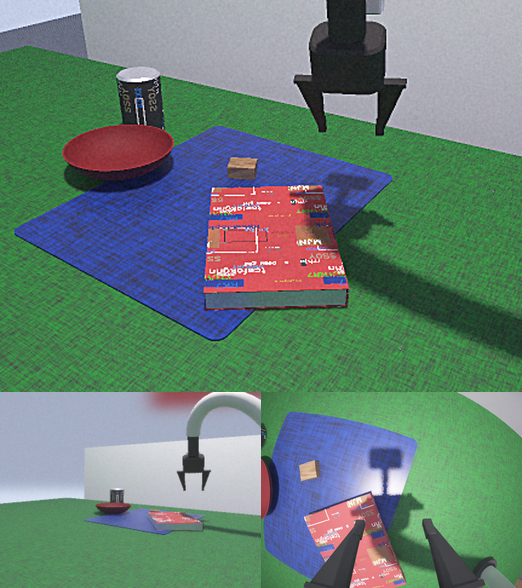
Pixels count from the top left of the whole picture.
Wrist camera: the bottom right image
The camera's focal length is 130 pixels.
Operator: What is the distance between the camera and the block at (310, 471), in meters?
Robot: approximately 0.228 meters
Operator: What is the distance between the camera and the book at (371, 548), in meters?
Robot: approximately 0.239 meters
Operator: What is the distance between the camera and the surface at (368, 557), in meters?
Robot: approximately 0.240 meters
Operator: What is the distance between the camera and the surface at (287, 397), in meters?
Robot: approximately 0.228 meters
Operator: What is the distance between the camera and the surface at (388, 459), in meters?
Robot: approximately 0.252 meters
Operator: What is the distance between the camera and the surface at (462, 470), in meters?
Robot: approximately 0.261 meters
